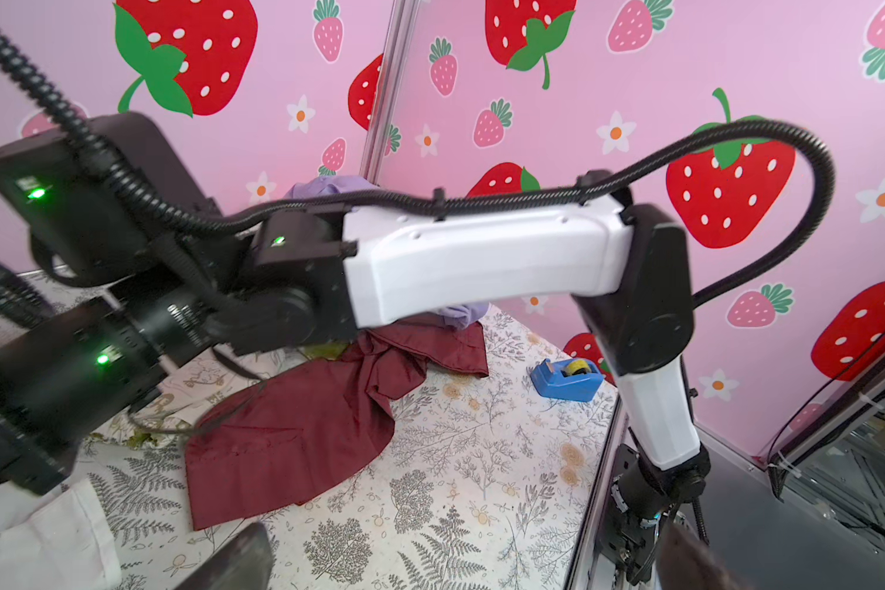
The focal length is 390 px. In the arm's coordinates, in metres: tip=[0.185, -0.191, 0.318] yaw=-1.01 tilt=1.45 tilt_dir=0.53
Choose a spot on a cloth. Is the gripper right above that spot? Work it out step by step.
Cloth: at (309, 431)
Spot straight below the gripper: below the picture
Gap right in the picture ~ -0.089 m
Gap up in the picture ~ 0.254 m
Picture right, in the arm's axes = (cos(yaw), sin(yaw)) = (cos(-1.01), sin(-1.01)) = (0.532, -0.847)
Picture up, in the arm's axes = (-sin(yaw), cos(yaw)) = (0.847, 0.532)
Move = gap right * picture right + gap up * picture up = -0.089 * (0.532, -0.847) + 0.254 * (0.847, 0.532) = (0.168, 0.211) m
Target = tip + move = (0.185, -0.191) + (0.168, 0.211) = (0.353, 0.020) m
Distance to move = sqrt(0.168**2 + 0.211**2) = 0.270 m
Lined up (within 0.02 m)? 0.270 >= 0.02, so no
